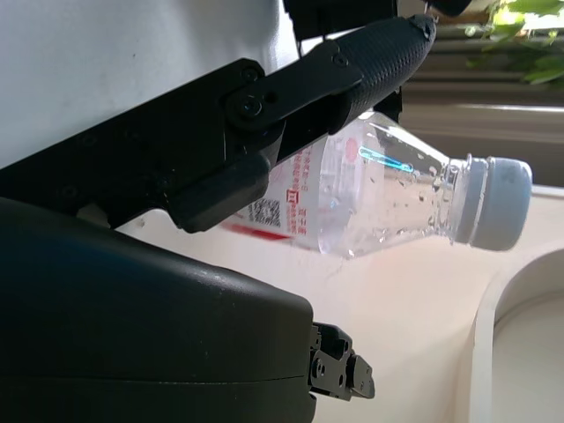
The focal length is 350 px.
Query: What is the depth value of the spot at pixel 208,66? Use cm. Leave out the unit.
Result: 21.2
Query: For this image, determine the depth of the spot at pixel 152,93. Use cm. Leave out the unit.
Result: 17.4
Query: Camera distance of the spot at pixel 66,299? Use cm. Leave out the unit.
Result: 5.0
